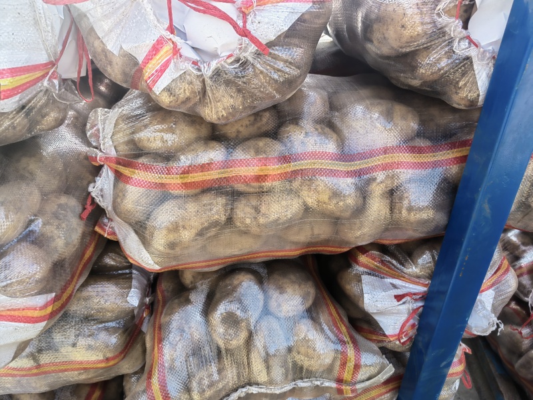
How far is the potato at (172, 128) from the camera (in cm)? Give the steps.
Edge pixels: (133, 131), (211, 131)
True size ≈ 11.7 cm
Size in the image = 211 - 133 = 78 px
Focal length ≈ 420 px
Depth = focal length × true size / size in the image = 420 × 11.7 / 78 = 63.0 cm
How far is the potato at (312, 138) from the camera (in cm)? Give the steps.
Edge pixels: (278, 138), (338, 138)
True size ≈ 9.2 cm
Size in the image = 338 - 278 = 60 px
Depth = focal length × true size / size in the image = 420 × 9.2 / 60 = 64.4 cm
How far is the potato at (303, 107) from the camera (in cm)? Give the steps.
Edge pixels: (277, 106), (329, 106)
True size ≈ 8.5 cm
Size in the image = 329 - 277 = 52 px
Depth = focal length × true size / size in the image = 420 × 8.5 / 52 = 68.7 cm
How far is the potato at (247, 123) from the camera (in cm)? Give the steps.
Edge pixels: (216, 134), (278, 114)
True size ≈ 10.2 cm
Size in the image = √((278 - 216)² + (134 - 114)²) = 65 px
Depth = focal length × true size / size in the image = 420 × 10.2 / 65 = 65.9 cm
